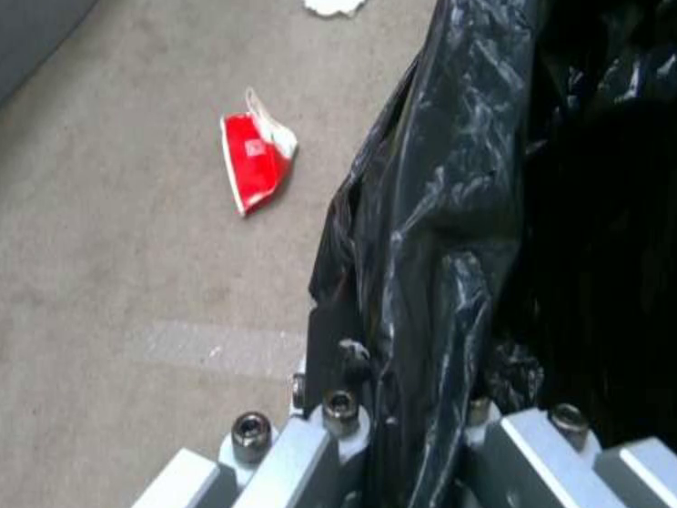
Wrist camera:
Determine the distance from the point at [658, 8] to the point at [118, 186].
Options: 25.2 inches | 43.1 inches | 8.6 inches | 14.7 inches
25.2 inches
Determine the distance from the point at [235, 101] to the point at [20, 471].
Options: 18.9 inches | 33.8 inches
18.9 inches
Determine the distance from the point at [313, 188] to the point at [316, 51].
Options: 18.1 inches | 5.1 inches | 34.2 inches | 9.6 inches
9.6 inches
